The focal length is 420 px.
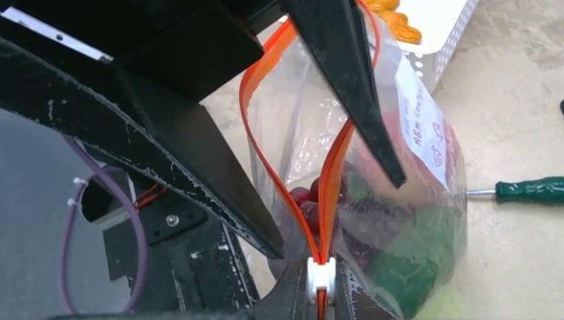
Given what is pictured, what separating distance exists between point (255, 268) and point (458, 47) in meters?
0.372

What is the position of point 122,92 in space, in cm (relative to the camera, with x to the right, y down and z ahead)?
(-4.7, -2.0, 13.0)

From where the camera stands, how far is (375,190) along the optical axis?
0.186 metres

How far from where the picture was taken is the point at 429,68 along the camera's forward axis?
0.442 m

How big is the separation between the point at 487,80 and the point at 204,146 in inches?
16.89

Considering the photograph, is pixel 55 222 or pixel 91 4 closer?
pixel 91 4

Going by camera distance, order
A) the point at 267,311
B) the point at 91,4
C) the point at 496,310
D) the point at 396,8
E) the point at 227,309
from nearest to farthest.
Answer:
the point at 267,311 → the point at 91,4 → the point at 496,310 → the point at 227,309 → the point at 396,8

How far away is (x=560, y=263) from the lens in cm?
34.5

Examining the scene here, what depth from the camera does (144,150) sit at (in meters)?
0.136

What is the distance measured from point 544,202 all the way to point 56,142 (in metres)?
0.604

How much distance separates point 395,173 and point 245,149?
37.7cm

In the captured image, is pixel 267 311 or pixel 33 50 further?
pixel 33 50

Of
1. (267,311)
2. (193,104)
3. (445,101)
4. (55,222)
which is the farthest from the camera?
(55,222)

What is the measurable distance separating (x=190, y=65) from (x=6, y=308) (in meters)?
0.451

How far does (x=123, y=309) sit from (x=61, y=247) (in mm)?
121

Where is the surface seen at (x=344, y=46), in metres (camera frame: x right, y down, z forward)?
(0.019, -0.034, 0.124)

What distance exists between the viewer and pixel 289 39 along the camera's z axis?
20.5cm

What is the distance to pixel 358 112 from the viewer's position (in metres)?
0.134

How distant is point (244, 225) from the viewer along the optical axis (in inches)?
5.96

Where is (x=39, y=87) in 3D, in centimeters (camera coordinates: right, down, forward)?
(-6.4, -1.9, 11.8)

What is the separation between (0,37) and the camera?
0.344 ft

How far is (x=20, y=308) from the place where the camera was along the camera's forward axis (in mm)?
469
